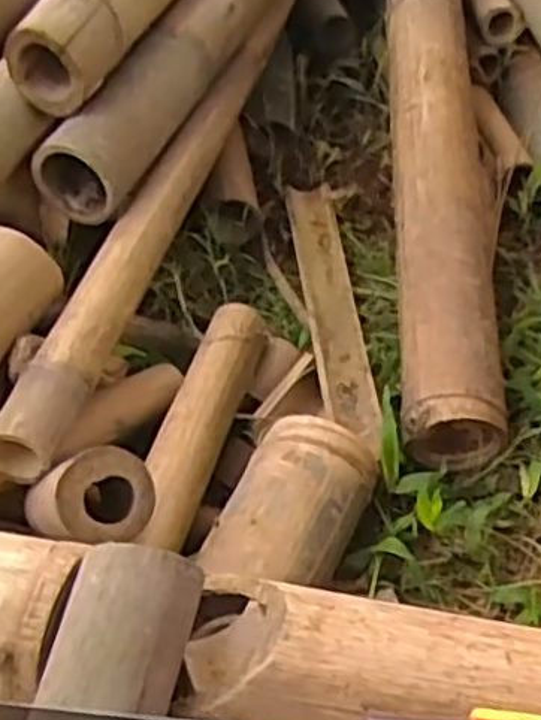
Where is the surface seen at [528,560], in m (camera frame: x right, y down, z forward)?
(0.191, 0.149, 0.648)

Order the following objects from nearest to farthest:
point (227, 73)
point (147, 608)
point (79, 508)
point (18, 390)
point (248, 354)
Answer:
point (147, 608) < point (79, 508) < point (18, 390) < point (248, 354) < point (227, 73)

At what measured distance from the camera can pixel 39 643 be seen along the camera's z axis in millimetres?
455

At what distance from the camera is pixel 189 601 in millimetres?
451

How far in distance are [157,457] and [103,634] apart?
22.5 cm

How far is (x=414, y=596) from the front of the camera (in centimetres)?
63.8

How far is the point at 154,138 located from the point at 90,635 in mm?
493

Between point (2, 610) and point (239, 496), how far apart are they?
211mm

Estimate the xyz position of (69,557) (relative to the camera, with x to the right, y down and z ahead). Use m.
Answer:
(-0.103, 0.104, 0.483)

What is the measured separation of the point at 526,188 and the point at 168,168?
0.37 metres

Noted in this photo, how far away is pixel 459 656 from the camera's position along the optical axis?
44.3 centimetres

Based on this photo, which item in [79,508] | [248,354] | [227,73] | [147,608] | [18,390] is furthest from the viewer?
[227,73]

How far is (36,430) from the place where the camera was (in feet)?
1.99

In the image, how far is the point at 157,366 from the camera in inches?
29.50

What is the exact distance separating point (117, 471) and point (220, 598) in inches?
3.96

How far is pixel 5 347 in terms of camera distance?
0.65 metres

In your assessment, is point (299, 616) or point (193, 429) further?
point (193, 429)

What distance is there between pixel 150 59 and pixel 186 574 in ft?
1.74

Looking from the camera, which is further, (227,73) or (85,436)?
(227,73)

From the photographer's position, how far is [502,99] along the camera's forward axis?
106.1 cm

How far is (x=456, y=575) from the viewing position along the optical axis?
64.2 centimetres

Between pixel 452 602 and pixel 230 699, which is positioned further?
pixel 452 602

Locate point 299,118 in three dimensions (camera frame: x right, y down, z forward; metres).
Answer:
(0.037, -0.278, 1.094)
